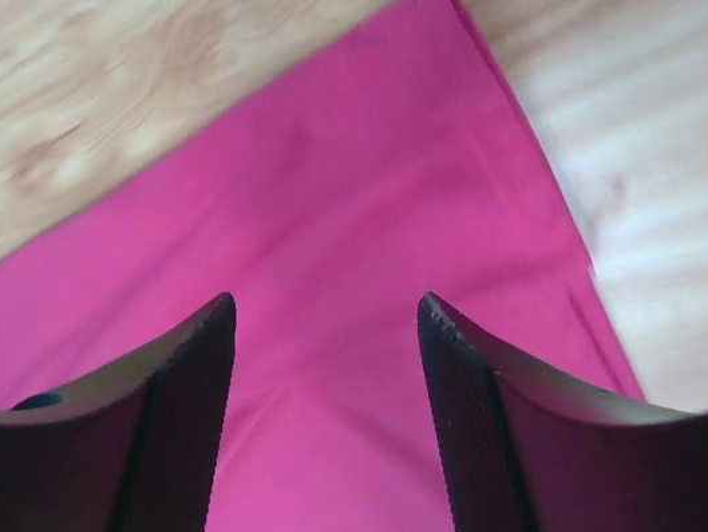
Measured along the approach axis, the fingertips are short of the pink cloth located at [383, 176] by 3.4 inches.
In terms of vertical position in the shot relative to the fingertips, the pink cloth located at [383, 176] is further up.
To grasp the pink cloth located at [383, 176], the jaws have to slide right.
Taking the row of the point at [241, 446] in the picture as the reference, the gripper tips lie above it.
